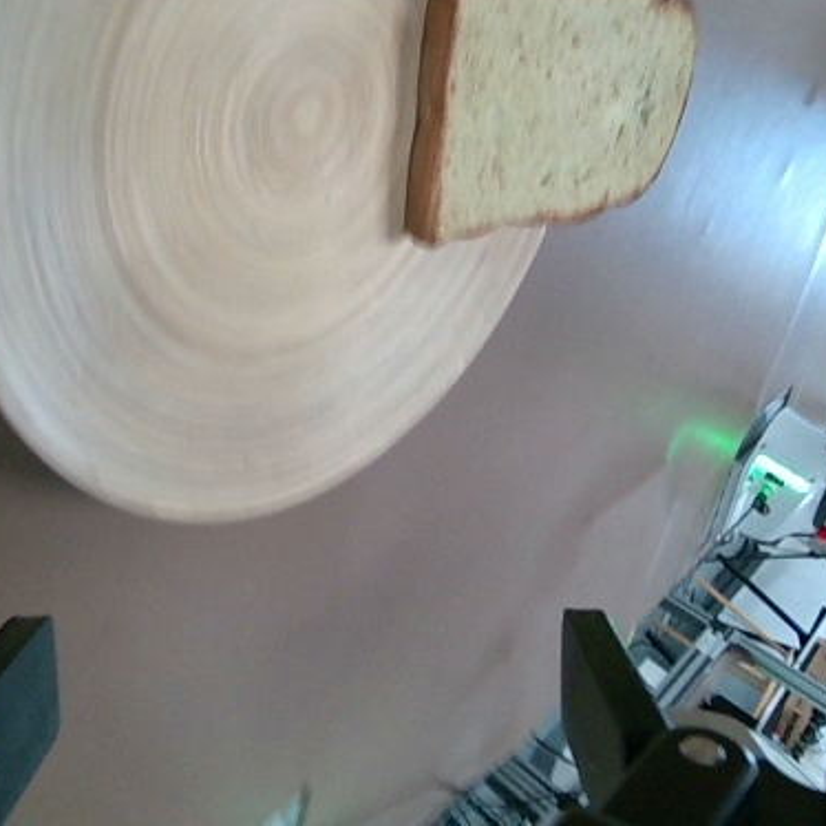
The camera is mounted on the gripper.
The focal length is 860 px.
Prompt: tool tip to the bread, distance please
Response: Approximately 27.4 cm.

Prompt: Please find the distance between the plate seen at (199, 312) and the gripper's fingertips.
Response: Approximately 16.7 cm.

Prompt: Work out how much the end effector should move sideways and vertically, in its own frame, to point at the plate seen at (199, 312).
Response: Left: 5.1 cm and up: 4.7 cm.

